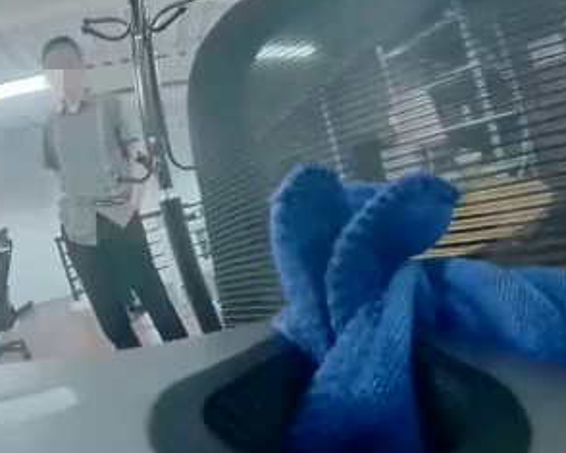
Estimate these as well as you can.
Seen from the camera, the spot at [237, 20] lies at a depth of 0.20 m.
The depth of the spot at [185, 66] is 3.96 m.
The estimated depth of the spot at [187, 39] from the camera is 3.36 m.
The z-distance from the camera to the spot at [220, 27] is 0.21 m.
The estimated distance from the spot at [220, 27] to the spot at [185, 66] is 4.58 m.
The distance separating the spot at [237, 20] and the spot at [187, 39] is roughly 4.09 m.
